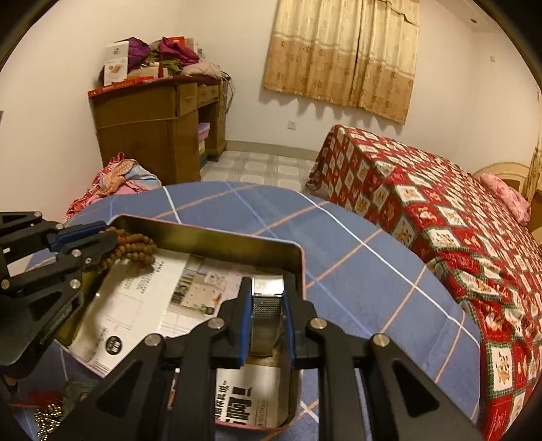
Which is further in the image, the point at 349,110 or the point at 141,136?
the point at 349,110

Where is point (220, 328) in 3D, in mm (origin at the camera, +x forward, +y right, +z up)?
(74, -17, -38)

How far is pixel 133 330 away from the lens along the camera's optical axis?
14.3cm

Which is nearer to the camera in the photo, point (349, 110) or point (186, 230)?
point (186, 230)

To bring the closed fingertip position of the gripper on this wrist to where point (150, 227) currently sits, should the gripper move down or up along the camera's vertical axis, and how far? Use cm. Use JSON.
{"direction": "up", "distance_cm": 4.1}

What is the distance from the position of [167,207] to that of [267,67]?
193.0cm

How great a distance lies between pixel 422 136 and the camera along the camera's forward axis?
68.06 inches

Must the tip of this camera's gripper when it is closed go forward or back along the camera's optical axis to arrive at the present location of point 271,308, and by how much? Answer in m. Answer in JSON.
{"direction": "back", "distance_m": 0.019}

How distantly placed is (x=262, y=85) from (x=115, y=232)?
2.09 metres

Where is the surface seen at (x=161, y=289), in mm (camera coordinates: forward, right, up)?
(180, -101, -57)

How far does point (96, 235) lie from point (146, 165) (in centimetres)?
111.9

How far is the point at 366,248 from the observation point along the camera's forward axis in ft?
0.81

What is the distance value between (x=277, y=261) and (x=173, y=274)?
108mm

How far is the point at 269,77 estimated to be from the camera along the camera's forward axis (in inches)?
61.23

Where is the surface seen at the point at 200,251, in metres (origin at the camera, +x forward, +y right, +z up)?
(0.214, -0.068, -0.021)

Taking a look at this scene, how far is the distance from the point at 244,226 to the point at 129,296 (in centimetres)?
15.9

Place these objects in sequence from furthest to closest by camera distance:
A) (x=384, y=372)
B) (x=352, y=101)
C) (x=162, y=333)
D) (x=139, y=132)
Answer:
(x=352, y=101) > (x=139, y=132) > (x=162, y=333) > (x=384, y=372)

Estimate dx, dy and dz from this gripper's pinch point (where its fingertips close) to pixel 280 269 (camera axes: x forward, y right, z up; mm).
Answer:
(81, 15, -3)

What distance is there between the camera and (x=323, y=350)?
65mm

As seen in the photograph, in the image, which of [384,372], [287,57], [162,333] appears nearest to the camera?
[384,372]

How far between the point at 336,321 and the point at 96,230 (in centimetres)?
22.7

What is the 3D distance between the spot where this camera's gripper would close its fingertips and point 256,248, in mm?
74

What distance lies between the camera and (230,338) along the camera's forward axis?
7.4cm

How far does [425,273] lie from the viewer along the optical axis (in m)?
0.21

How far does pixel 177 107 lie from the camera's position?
829mm

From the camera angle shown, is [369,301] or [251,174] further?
[251,174]

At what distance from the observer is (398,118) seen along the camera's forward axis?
1.63 metres
